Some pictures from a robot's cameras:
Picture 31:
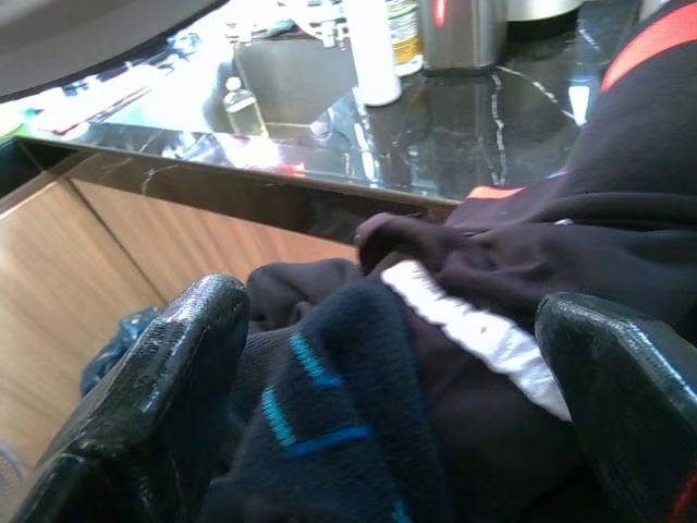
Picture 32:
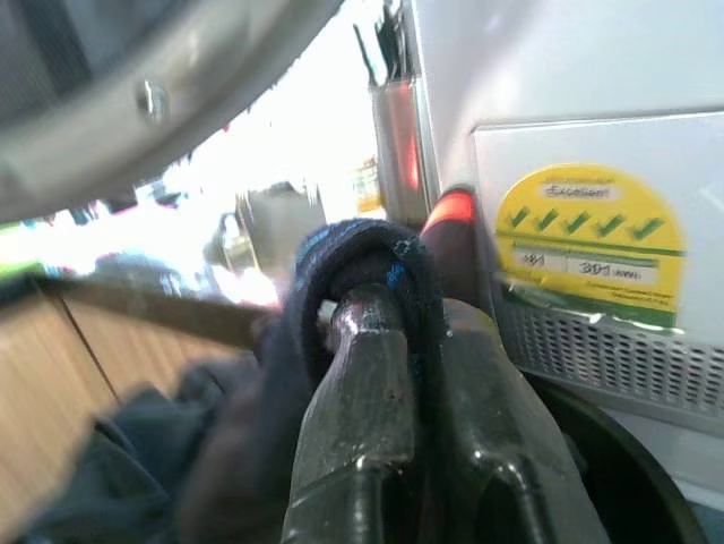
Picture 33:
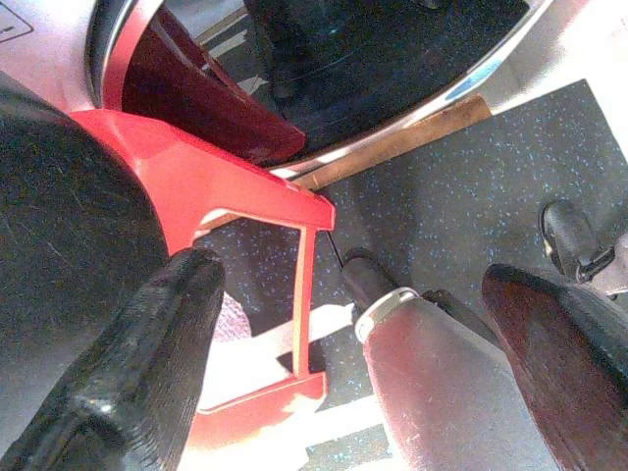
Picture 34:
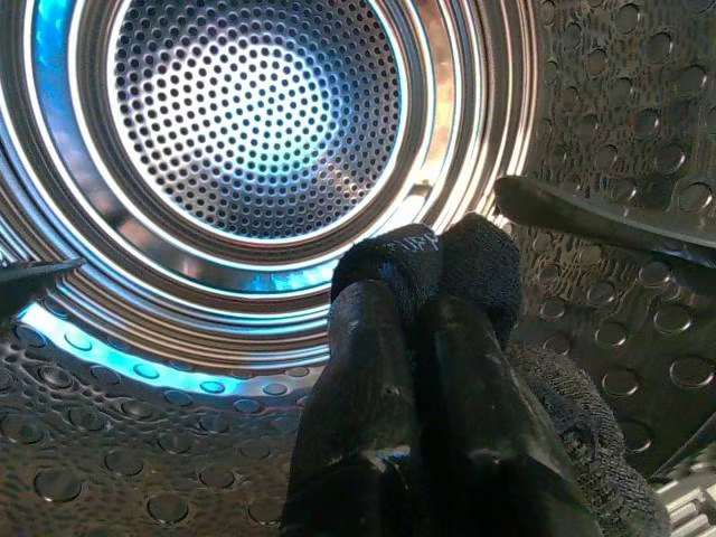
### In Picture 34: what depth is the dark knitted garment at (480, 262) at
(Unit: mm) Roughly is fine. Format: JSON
{"value_mm": 99}

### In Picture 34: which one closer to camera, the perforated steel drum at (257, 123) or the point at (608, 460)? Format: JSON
{"value": "point at (608, 460)"}

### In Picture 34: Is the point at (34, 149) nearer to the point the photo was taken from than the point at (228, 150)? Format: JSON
{"value": true}

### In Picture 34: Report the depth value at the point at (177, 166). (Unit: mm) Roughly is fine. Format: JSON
{"value_mm": 496}

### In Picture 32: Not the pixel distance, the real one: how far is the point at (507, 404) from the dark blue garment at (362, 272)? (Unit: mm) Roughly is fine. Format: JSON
{"value_mm": 40}

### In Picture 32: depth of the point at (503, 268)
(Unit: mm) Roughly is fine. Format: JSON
{"value_mm": 223}

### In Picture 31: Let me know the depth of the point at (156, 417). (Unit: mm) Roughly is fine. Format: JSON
{"value_mm": 61}

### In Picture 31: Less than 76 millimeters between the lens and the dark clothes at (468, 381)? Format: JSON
{"value": false}

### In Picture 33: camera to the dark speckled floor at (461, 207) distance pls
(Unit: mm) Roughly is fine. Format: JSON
{"value_mm": 664}

